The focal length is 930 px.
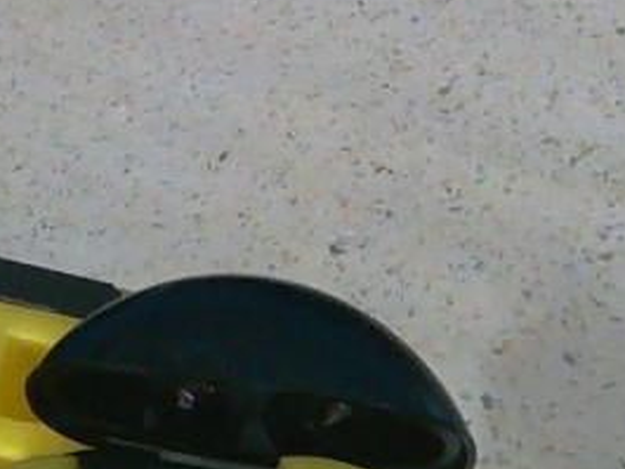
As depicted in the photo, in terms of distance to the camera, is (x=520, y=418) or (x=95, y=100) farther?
(x=95, y=100)

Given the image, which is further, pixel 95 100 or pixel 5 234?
pixel 95 100

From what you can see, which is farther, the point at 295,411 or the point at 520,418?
the point at 520,418

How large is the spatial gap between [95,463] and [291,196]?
23.9 cm

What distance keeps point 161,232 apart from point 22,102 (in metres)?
0.113

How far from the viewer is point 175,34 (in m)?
0.401

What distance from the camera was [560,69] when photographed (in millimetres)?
336

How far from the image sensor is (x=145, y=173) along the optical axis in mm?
363

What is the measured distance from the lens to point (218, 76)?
38.0 cm

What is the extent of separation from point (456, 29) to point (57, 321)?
10.74 inches

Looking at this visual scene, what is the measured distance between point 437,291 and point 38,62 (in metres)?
0.223

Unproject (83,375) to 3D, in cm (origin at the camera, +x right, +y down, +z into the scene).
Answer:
(-2.4, 1.5, 9.6)

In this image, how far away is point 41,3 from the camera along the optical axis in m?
0.440

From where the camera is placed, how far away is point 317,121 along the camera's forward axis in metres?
0.353

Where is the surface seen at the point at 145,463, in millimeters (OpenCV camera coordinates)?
(-19, 26, 104)

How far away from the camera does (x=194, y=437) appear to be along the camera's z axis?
102 mm

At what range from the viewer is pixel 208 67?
15.14 inches
